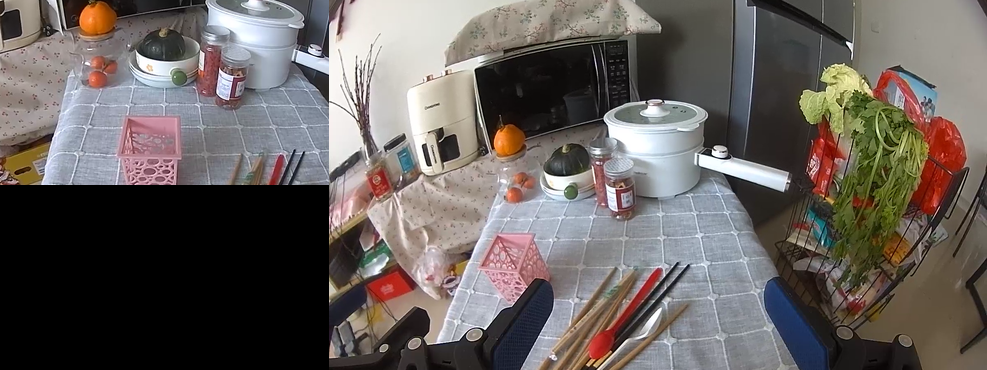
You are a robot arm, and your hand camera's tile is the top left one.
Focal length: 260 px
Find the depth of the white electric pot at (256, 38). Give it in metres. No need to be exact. around 0.48 metres
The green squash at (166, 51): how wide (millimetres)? around 107 millimetres
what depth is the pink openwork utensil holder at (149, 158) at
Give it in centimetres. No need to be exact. around 30 centimetres
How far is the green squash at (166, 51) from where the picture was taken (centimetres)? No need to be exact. around 56 centimetres
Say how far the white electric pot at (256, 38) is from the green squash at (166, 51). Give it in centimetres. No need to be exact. around 19 centimetres
